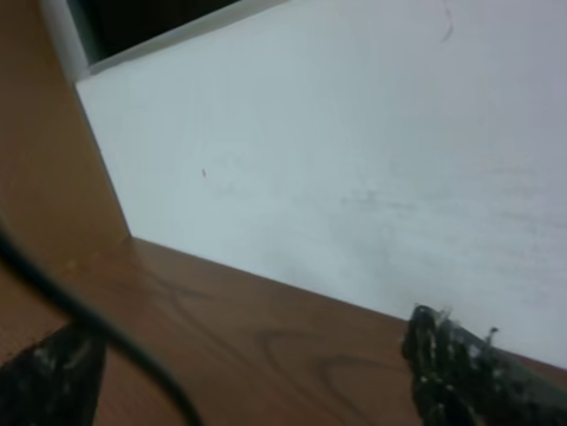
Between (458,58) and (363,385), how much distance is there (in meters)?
0.302

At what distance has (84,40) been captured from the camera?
73.3 centimetres

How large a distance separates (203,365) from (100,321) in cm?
22.7

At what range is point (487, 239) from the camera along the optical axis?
0.354 metres

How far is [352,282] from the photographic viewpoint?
0.476 m

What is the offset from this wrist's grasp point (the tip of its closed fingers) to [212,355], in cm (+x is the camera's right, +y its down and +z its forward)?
(-7.7, 13.8, 36.3)

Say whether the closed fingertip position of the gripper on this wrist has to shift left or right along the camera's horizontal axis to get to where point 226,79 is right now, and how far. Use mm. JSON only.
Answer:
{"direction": "left", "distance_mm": 63}

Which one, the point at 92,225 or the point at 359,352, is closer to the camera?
the point at 359,352

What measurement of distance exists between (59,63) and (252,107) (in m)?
0.520

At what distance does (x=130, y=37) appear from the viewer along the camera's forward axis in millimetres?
660

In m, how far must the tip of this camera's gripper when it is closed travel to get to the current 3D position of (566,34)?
0.298

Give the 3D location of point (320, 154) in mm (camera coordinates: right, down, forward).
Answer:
(40, -65, 429)

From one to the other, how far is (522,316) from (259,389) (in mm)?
258

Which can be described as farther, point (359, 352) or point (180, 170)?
point (180, 170)

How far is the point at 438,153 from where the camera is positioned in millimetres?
348

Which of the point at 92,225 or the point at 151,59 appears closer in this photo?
the point at 151,59

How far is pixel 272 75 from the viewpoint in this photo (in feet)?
1.394

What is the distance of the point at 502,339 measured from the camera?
383mm

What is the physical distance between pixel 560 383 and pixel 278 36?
0.413 meters

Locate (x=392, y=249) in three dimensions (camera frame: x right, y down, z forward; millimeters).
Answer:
(115, 38, 421)

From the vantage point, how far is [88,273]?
0.738 m

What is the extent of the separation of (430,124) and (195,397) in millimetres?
356

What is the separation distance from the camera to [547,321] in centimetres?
35.1

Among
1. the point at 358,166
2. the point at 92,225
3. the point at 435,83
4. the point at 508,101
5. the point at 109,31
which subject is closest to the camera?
the point at 508,101

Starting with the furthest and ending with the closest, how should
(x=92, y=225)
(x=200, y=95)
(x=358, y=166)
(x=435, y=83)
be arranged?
1. (x=92, y=225)
2. (x=200, y=95)
3. (x=358, y=166)
4. (x=435, y=83)

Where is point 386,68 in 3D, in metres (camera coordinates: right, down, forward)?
(0.090, -0.127, 0.345)

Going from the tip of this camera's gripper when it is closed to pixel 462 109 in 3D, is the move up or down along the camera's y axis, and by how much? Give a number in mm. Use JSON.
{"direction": "up", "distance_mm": 118}
